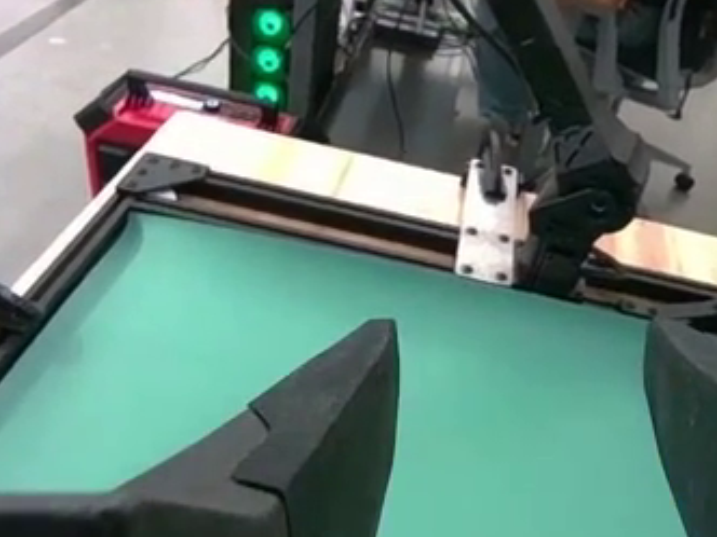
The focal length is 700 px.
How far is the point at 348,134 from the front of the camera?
2.01 metres

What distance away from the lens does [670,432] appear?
89mm

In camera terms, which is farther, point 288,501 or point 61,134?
point 61,134

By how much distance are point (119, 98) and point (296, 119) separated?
0.42 m

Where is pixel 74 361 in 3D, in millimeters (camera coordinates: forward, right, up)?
(515, -190, -63)

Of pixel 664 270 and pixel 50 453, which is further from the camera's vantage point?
pixel 664 270

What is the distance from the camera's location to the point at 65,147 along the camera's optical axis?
220.9cm

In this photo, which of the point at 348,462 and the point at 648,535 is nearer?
the point at 348,462

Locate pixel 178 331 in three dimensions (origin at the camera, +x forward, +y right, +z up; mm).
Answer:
(542, -129, -45)

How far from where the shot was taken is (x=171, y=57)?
2.69 metres

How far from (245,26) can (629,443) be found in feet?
6.23

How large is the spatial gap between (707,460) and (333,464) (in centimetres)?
4.5

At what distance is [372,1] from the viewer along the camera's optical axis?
8.233 ft

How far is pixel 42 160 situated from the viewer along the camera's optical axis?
7.071ft

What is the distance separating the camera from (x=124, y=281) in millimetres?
574

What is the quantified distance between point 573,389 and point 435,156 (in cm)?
152.1

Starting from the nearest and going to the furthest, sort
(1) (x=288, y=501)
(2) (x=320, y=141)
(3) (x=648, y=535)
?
(1) (x=288, y=501) → (3) (x=648, y=535) → (2) (x=320, y=141)

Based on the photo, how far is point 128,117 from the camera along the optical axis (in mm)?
1625

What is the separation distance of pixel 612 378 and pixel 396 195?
0.28 m

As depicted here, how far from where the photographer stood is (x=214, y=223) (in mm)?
632

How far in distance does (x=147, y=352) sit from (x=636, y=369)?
37.4 cm

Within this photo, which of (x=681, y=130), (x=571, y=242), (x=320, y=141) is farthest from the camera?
(x=681, y=130)

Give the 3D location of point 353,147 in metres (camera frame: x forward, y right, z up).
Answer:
(1.957, -0.009, 0.337)
